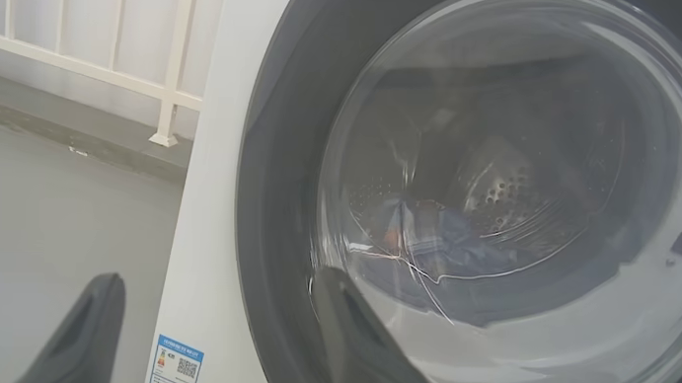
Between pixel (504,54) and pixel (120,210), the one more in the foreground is pixel (504,54).
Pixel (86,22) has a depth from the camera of 45.8 inches.
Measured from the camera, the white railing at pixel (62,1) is 44.9 inches away.
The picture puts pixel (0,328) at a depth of 26.0 inches.
